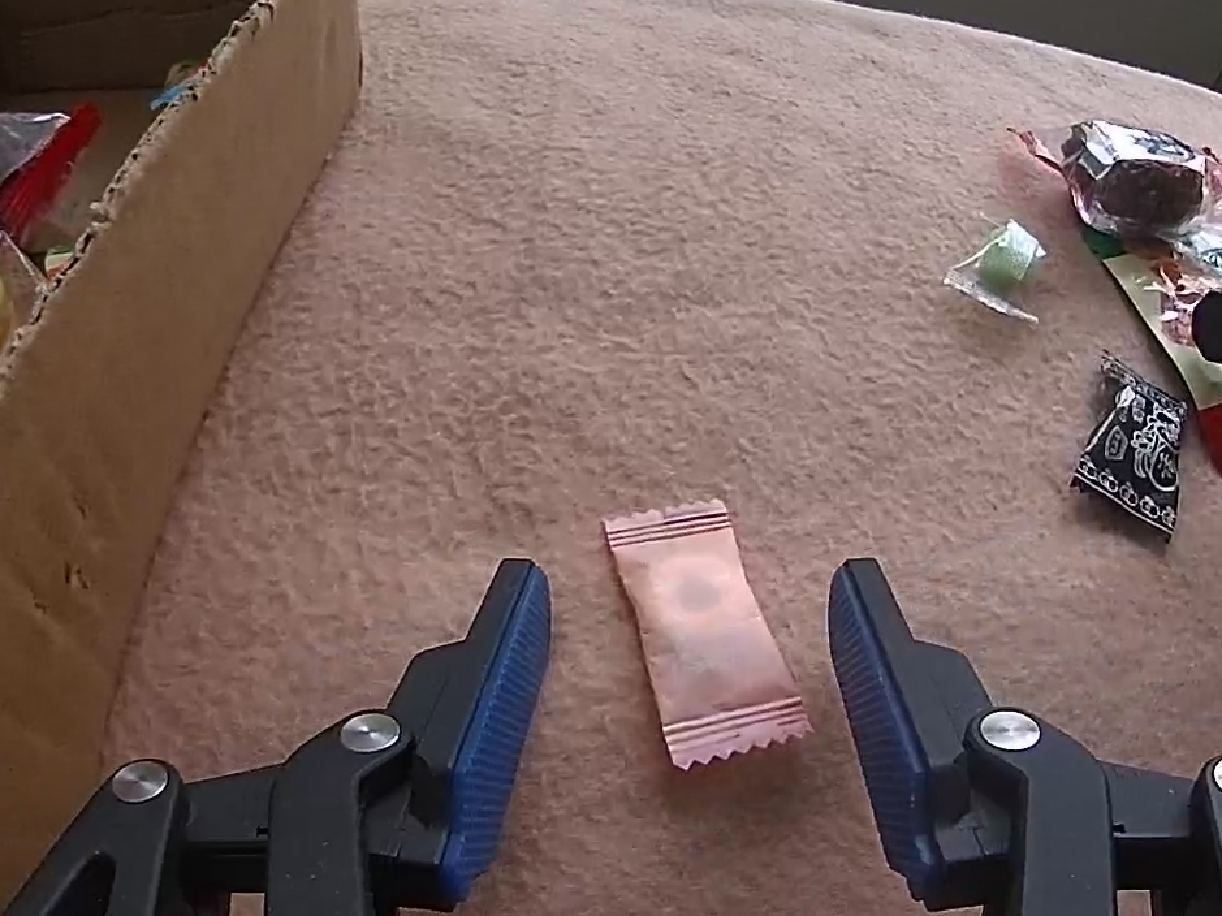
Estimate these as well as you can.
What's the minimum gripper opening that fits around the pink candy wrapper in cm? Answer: 2.1
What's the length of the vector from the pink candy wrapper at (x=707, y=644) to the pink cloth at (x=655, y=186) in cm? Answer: 12.0
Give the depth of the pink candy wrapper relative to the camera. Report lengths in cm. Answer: 12.2
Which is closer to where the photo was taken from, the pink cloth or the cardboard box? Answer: cardboard box
